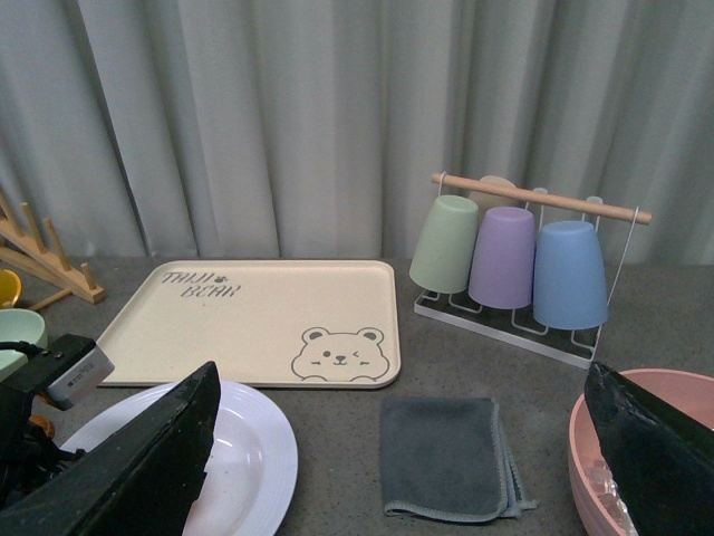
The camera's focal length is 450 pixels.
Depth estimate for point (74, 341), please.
12.5 inches.
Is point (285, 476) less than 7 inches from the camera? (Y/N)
N.
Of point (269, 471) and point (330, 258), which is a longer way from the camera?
Point (330, 258).
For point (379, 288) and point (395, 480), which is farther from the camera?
Point (379, 288).
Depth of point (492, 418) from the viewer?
17.3 inches.
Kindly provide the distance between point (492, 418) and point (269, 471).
8.6 inches.
